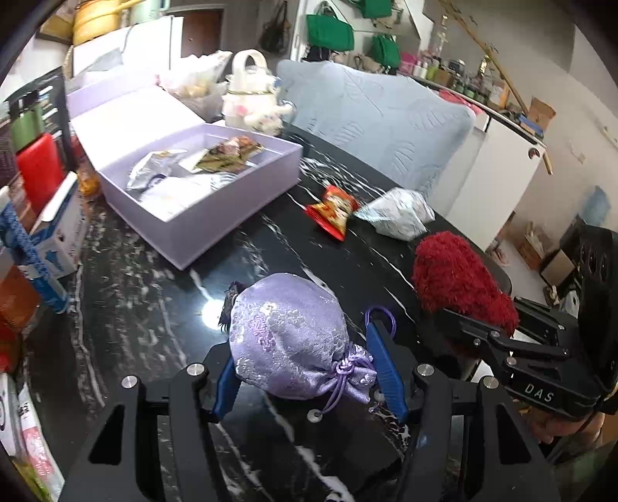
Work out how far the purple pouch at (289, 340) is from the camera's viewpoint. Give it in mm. 90 mm.
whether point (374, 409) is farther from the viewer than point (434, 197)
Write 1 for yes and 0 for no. 0
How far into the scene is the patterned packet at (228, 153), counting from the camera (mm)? 305 mm from the camera.
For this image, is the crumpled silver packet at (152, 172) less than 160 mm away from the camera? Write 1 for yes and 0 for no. 0
